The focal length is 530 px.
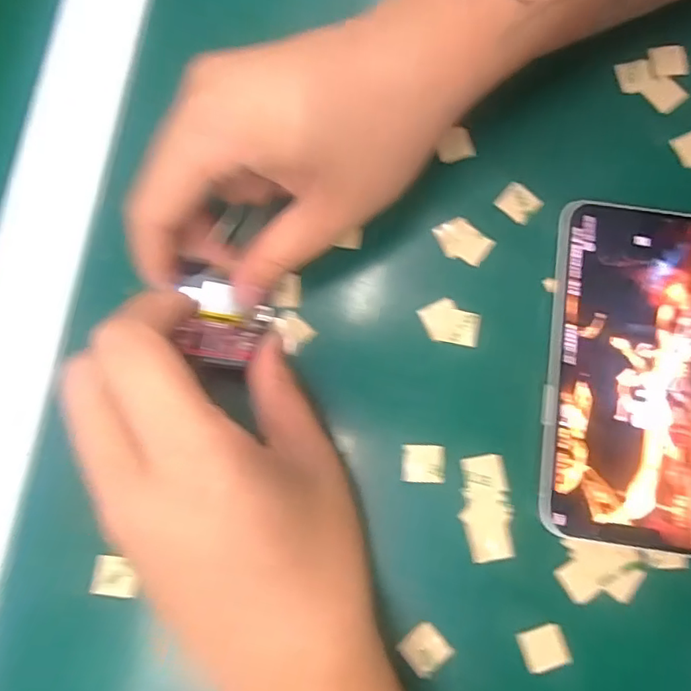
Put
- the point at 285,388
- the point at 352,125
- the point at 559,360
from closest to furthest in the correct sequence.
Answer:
the point at 352,125 < the point at 285,388 < the point at 559,360

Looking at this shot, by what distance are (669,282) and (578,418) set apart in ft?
0.243

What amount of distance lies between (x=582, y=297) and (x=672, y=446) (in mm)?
71

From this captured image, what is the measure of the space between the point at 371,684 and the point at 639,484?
5.16 inches

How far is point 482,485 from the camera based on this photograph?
0.753 feet

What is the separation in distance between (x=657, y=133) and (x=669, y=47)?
0.043 m

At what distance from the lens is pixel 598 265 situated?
23.2cm

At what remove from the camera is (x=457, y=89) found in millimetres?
181

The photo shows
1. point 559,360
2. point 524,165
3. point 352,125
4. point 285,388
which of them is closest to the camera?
point 352,125

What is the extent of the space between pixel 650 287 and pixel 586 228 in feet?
0.124

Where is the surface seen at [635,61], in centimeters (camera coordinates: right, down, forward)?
(14.3, -14.1, 25.2)

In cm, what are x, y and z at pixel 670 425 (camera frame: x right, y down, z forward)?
(13.6, 3.3, 22.3)

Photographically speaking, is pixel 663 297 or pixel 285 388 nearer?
pixel 285 388

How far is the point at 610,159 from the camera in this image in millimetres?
261

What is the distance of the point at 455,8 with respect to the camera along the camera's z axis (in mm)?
176

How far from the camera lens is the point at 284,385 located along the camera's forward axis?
0.206 meters

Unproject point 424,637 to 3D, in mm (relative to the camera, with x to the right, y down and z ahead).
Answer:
(32, 118, 223)

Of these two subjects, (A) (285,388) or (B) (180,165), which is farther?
(A) (285,388)

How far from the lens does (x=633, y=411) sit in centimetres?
22.4

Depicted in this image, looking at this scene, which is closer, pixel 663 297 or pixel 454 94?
pixel 454 94

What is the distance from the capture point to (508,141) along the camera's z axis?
26.6 cm

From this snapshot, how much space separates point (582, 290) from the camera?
0.232 meters

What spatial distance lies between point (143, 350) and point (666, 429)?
207mm
